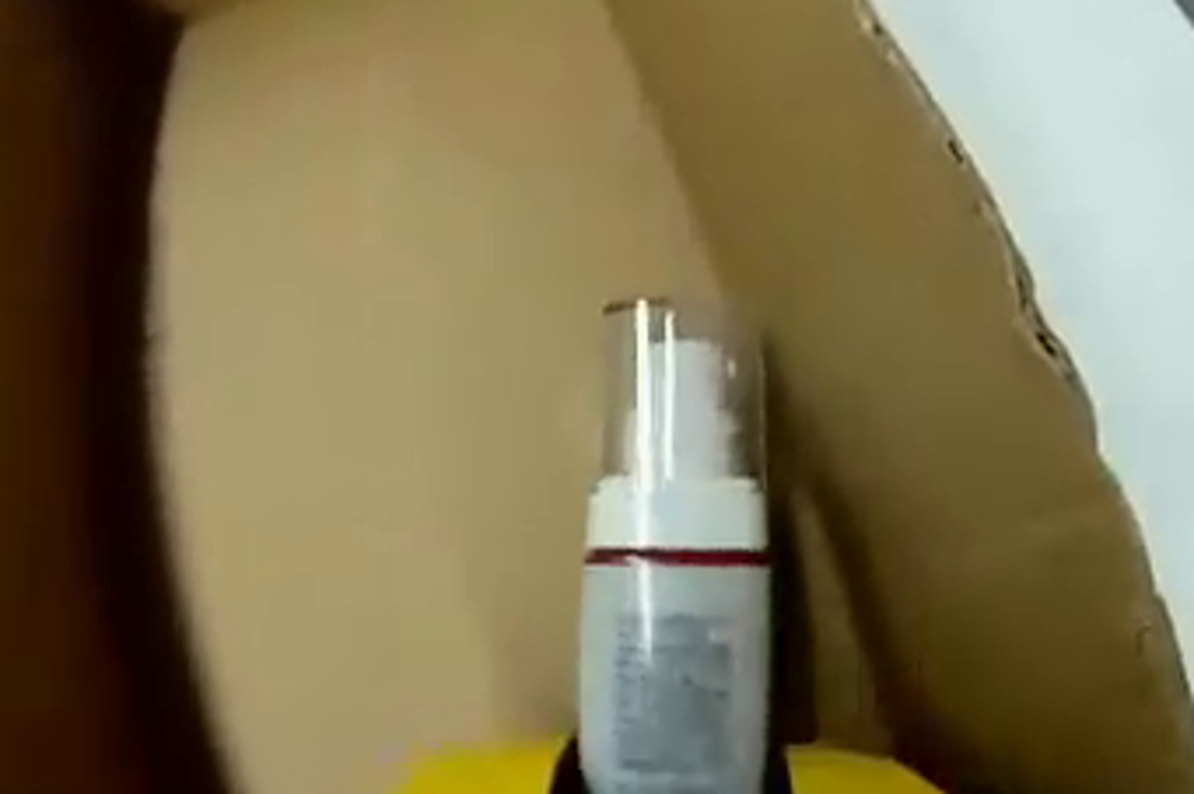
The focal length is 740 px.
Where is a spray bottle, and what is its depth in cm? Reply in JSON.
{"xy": [674, 739], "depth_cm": 9.5}
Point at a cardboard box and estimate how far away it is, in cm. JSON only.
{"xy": [267, 120], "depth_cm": 16.1}
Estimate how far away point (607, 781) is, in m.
0.09
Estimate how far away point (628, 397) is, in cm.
11.8
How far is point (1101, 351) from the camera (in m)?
0.15
